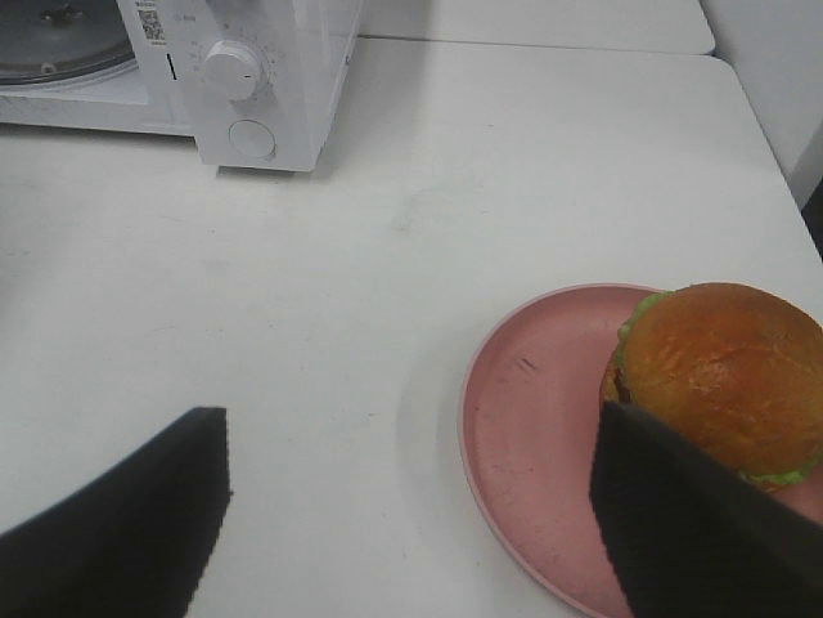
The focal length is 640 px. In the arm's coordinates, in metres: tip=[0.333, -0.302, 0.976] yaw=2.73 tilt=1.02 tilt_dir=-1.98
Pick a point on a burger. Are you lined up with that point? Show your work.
Burger: at (720, 372)
Going straight down, the gripper lands: below the image
Gap right in the image ≈ 0.142 m
Gap up in the image ≈ 0.096 m
Image right, in the arm's axes = (cos(yaw), sin(yaw)) = (cos(2.73), sin(2.73)) = (-0.916, 0.400)
Image up, in the arm's axes = (-sin(yaw), cos(yaw)) = (-0.400, -0.916)
Move = gap right × image right + gap up × image up = 0.142 × (-0.916, 0.400) + 0.096 × (-0.400, -0.916) = (-0.168, -0.031) m
New position = tip + move = (0.333, -0.302) + (-0.168, -0.031) = (0.165, -0.333) m
Length of the move = √((-0.168)² + (-0.031)²) = 0.171 m
Lined up (within 0.02 m)? 0.171 ≥ 0.02, so no
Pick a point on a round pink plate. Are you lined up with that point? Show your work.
Round pink plate: at (540, 438)
Going straight down, the gripper lands: below the image
Gap right in the image ≈ 0.083 m
Gap up in the image ≈ 0.112 m
Image right, in the arm's axes = (cos(yaw), sin(yaw)) = (cos(2.73), sin(2.73)) = (-0.916, 0.400)
Image up, in the arm's axes = (-sin(yaw), cos(yaw)) = (-0.400, -0.916)
Move = gap right × image right + gap up × image up = 0.083 × (-0.916, 0.400) + 0.112 × (-0.400, -0.916) = (-0.121, -0.069) m
New position = tip + move = (0.333, -0.302) + (-0.121, -0.069) = (0.212, -0.371) m
Length of the move = √((-0.121)² + (-0.069)²) = 0.139 m
Lined up (within 0.02 m)? 0.139 ≥ 0.02, so no
